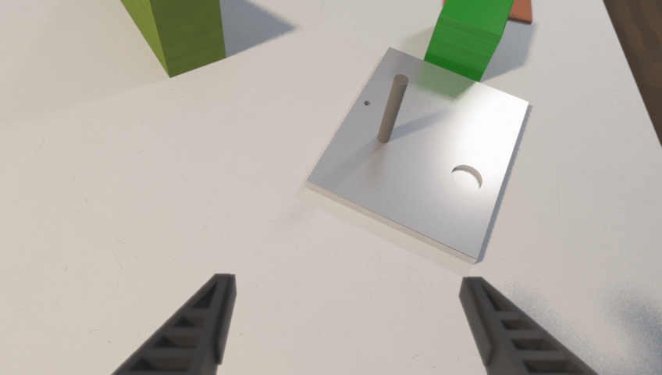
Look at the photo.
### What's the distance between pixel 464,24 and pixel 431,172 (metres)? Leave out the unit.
0.133

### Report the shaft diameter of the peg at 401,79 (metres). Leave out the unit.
0.010

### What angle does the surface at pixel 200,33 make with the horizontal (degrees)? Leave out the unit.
90

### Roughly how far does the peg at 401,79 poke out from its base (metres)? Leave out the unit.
0.065

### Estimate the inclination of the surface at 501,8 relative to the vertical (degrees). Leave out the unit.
90

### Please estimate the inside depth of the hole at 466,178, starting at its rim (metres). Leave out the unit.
0.004

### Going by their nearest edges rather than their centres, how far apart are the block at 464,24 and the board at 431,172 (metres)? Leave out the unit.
0.006

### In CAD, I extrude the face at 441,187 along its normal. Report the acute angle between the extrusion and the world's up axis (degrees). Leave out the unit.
0

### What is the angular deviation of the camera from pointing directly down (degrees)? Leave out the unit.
32

